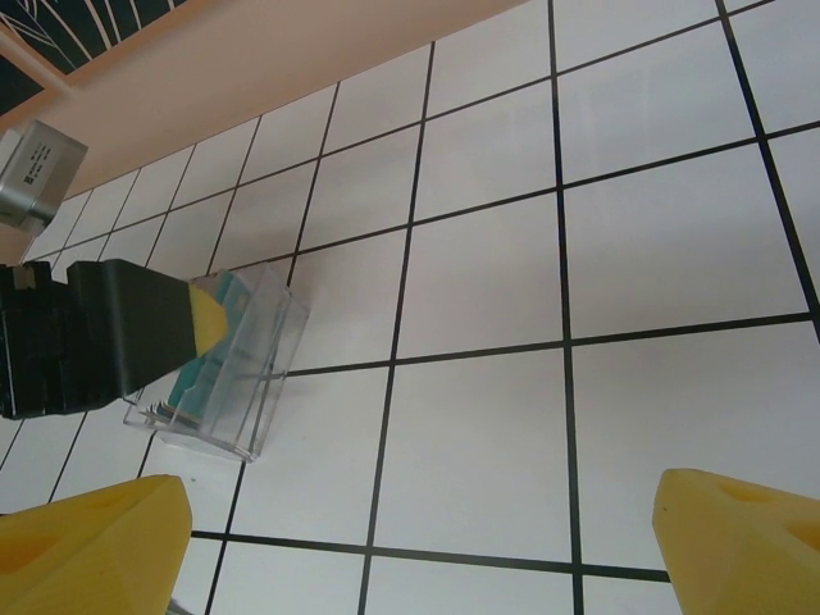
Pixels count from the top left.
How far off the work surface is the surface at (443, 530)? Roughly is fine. 0 centimetres
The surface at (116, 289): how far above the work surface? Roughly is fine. 13 centimetres
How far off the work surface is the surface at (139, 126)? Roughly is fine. 4 centimetres
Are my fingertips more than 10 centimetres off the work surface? Yes
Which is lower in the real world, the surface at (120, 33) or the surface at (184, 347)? The surface at (184, 347)
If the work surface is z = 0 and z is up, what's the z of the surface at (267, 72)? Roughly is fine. 3 centimetres
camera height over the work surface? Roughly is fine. 23 centimetres
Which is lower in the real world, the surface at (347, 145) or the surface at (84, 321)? The surface at (347, 145)
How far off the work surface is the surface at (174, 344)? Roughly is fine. 10 centimetres
